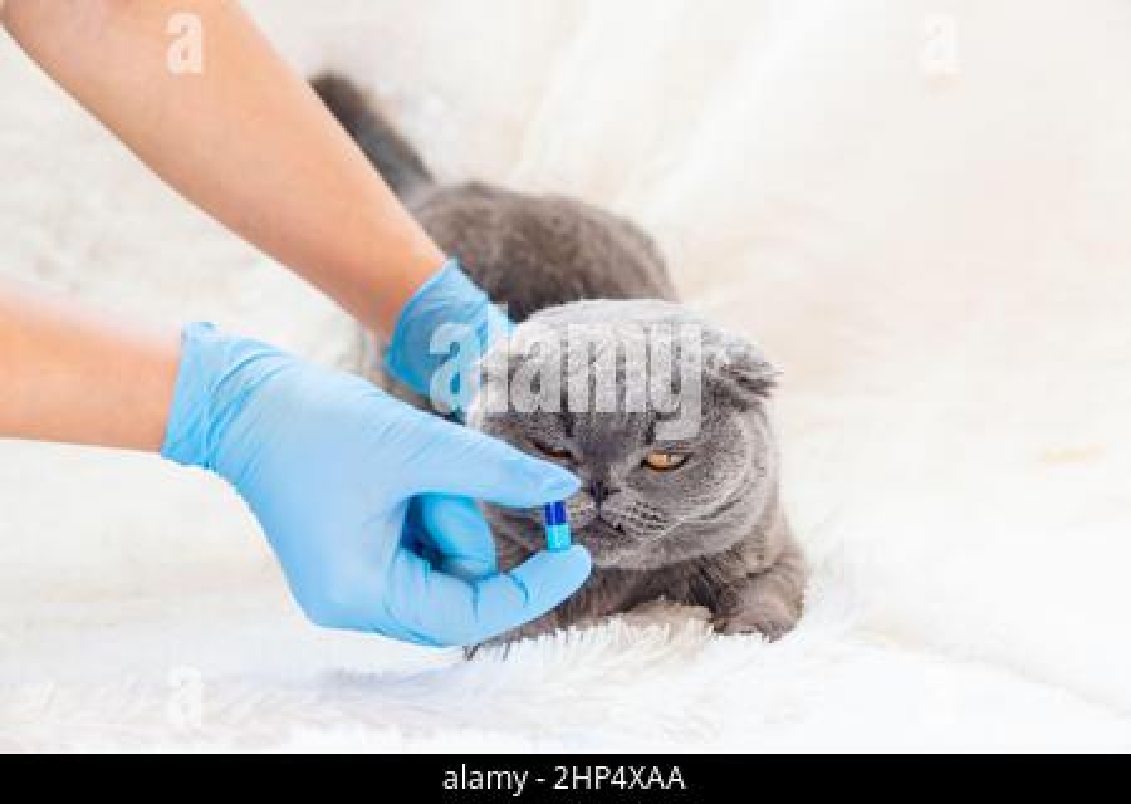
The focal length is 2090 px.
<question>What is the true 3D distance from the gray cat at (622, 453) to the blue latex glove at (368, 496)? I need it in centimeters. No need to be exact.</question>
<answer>11 cm</answer>
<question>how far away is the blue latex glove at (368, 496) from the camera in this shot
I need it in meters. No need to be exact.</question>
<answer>0.85 m</answer>
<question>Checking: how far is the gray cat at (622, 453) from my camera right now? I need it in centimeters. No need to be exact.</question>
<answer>86 cm</answer>
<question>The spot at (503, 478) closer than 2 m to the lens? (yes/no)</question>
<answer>yes</answer>
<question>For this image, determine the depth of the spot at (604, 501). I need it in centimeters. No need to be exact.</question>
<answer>87 cm</answer>
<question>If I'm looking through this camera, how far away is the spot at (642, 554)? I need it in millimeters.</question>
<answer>900 mm</answer>
